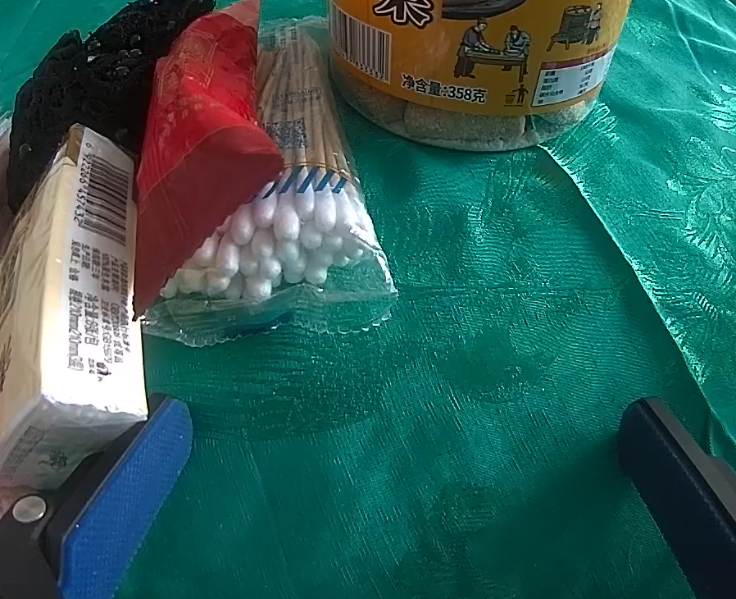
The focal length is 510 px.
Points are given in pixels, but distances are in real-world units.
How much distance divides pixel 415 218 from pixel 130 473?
10.8 cm

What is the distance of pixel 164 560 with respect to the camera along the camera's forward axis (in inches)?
4.16

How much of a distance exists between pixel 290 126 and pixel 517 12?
0.075m

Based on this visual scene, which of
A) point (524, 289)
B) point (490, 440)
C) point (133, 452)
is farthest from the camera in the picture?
point (524, 289)

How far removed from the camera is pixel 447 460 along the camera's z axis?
0.116m

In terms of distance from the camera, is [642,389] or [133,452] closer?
[133,452]

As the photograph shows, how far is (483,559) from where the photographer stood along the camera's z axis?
10.3 centimetres

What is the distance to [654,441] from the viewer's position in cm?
9.0

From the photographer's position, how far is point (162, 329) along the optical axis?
0.132 metres

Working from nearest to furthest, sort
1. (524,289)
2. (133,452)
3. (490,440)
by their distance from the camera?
(133,452), (490,440), (524,289)

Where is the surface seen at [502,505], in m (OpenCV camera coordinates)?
(0.031, 0.049, 0.110)

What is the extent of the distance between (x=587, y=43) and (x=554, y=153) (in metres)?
0.044

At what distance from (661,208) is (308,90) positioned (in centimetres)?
12.7

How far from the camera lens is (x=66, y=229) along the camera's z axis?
3.88 inches

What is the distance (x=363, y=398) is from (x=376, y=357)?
12 mm

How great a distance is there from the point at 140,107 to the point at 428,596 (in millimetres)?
153

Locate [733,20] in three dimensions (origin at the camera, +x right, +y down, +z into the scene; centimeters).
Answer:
(23.1, -17.3, 22.2)

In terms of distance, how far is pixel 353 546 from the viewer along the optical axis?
0.352 feet

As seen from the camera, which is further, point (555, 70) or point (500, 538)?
point (555, 70)

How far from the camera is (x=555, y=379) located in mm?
125

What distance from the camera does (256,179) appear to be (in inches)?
3.96

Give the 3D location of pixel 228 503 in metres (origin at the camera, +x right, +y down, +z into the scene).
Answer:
(-0.034, 0.050, 0.114)

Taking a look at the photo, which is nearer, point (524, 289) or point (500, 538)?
point (500, 538)
